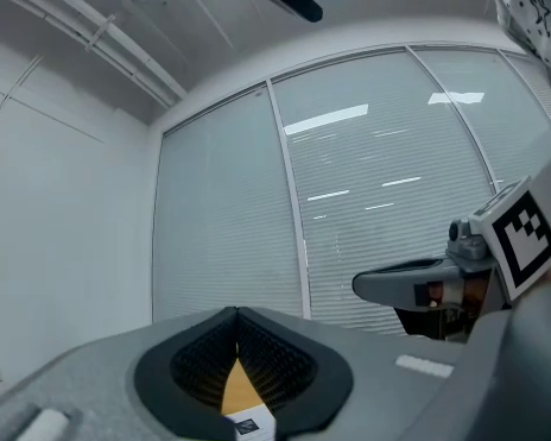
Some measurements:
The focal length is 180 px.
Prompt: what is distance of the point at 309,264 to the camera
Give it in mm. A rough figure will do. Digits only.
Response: 855

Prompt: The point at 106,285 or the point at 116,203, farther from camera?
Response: point at 116,203

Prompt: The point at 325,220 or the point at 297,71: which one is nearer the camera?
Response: point at 325,220

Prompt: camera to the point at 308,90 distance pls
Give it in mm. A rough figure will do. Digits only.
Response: 1071

